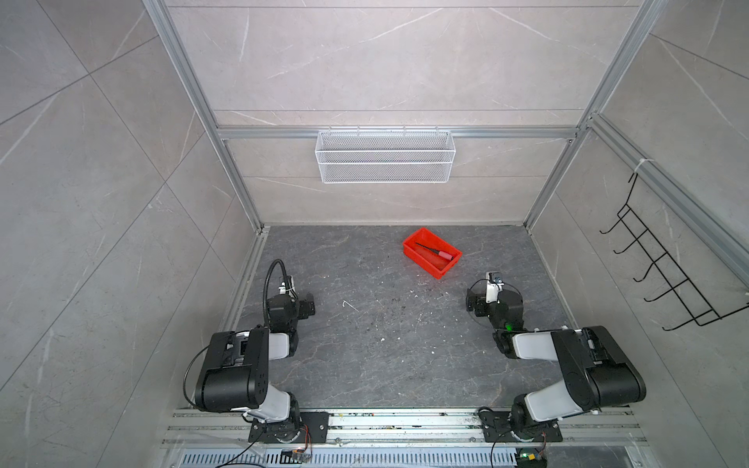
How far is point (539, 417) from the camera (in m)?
0.617
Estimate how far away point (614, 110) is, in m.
0.866
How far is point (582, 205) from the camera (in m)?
0.966
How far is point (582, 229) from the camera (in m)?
0.979
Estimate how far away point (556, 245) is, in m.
1.101
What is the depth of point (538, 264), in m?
1.109
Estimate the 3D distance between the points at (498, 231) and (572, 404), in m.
0.816
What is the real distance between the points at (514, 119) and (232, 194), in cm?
103.7
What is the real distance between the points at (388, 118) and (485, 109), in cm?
30.6
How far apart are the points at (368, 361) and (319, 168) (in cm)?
62.4
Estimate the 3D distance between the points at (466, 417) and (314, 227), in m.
0.883
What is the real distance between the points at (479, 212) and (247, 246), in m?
1.010
